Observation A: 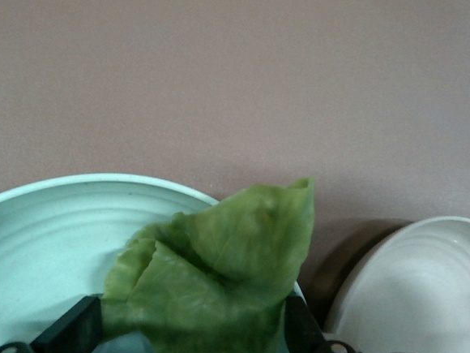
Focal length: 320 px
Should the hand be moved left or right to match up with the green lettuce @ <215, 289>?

right

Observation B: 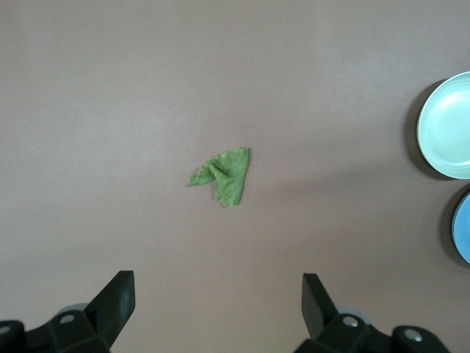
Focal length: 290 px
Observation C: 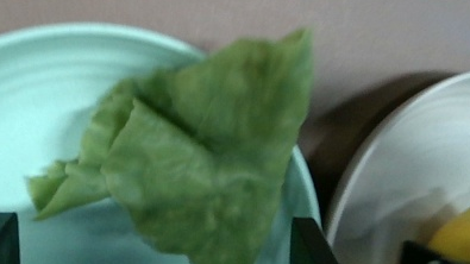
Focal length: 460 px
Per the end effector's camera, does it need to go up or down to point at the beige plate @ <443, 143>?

up

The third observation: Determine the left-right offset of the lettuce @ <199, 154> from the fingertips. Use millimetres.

16 to the right

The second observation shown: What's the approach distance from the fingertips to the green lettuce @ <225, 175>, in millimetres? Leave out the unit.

382

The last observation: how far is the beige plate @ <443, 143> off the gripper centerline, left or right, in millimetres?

150 to the right

